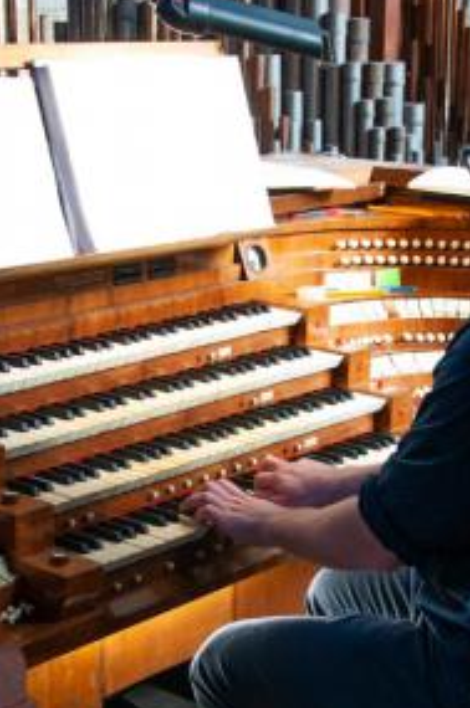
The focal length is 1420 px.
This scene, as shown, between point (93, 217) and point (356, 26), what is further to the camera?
point (356, 26)

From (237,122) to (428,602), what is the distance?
5.28 ft

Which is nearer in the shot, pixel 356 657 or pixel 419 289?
pixel 356 657

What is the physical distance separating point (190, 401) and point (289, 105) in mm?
2651

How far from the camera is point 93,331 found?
3.05 meters

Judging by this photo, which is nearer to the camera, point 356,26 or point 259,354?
point 259,354

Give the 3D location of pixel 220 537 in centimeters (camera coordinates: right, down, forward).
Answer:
(-3, 35, 272)

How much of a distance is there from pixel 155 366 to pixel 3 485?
63cm

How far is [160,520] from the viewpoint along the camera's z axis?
2.70 metres

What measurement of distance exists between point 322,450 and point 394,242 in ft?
2.70

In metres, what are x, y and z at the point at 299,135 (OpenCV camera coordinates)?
(0.25, -0.83, 5.46)

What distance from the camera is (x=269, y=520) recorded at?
7.89ft

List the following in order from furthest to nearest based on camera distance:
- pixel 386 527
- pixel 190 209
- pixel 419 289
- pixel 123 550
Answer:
pixel 419 289, pixel 190 209, pixel 123 550, pixel 386 527

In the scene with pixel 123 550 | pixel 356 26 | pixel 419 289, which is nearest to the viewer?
pixel 123 550

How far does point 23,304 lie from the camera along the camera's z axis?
9.54ft

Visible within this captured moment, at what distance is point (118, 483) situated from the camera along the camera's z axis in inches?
106

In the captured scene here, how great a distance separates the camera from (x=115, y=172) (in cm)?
298

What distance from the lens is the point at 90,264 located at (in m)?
3.01

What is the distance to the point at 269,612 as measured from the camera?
3.54m

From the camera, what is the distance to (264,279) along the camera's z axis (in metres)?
3.47

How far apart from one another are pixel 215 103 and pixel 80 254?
646 millimetres

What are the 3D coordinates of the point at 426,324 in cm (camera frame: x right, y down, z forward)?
(50, -8, 376)

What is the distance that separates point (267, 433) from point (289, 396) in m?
0.25
